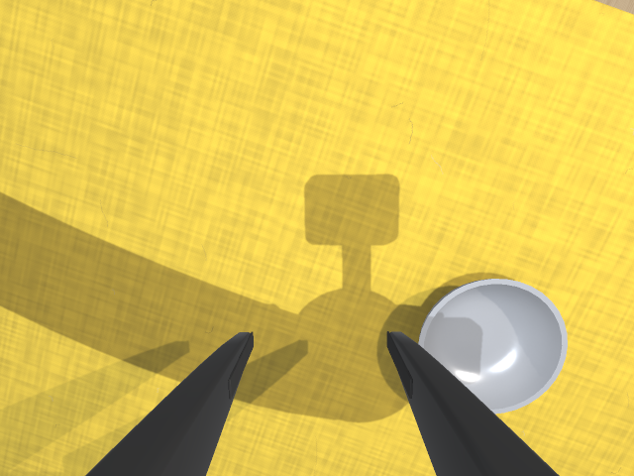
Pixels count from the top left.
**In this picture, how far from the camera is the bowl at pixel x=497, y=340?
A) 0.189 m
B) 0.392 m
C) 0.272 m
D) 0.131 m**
A

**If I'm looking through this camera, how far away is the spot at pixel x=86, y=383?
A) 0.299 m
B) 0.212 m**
B

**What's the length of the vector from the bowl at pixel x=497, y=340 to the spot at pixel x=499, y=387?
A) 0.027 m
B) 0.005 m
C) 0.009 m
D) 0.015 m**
A

